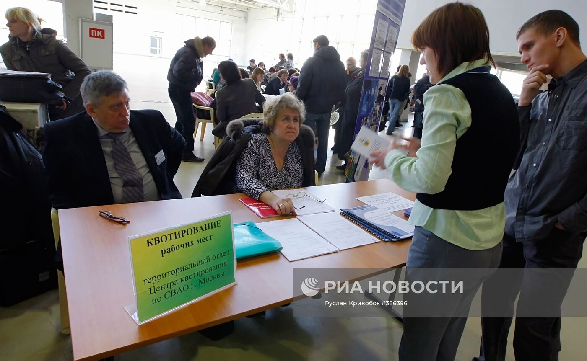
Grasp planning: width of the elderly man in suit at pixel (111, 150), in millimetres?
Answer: 587 mm
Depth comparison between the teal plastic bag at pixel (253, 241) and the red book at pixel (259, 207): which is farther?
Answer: The red book
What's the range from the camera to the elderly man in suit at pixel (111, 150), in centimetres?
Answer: 186 cm
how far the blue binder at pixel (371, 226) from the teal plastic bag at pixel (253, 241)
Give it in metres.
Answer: 0.54 m
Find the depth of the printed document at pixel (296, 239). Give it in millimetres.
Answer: 1526 mm
